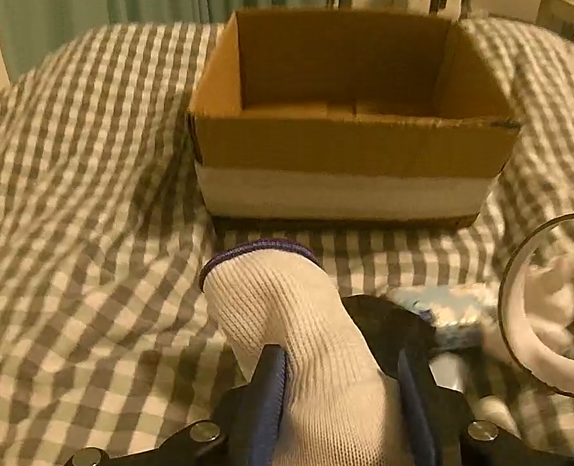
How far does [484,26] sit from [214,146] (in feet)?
1.354

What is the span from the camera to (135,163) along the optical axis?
321 mm

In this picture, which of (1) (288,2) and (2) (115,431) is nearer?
(2) (115,431)

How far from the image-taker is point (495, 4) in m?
1.498

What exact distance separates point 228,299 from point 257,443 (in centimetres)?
6.5

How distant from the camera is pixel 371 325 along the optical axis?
0.179 metres

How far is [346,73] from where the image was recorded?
0.383 metres

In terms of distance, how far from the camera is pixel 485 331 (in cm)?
20.9

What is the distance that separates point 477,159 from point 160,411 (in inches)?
9.20

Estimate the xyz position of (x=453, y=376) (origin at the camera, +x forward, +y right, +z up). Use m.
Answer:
(0.197, 0.091, -0.080)

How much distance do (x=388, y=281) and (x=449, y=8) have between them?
5.839 feet

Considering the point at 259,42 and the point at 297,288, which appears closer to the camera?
the point at 297,288

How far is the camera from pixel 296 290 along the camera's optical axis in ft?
0.415

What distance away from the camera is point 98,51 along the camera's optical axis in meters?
0.374

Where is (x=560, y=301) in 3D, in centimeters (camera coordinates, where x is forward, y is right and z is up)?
(14.8, 12.3, -3.0)

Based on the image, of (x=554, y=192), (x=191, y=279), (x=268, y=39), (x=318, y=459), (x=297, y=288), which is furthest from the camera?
(x=268, y=39)

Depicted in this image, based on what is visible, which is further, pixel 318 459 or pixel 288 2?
pixel 288 2

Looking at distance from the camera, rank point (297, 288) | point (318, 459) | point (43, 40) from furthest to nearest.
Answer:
point (43, 40) > point (297, 288) > point (318, 459)

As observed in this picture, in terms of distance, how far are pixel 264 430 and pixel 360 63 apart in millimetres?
371

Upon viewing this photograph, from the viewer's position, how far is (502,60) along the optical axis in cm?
38.9

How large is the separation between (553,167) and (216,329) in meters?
0.312

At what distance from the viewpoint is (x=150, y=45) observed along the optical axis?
1.317 ft

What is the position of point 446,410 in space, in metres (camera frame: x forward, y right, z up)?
(0.078, 0.035, -0.040)
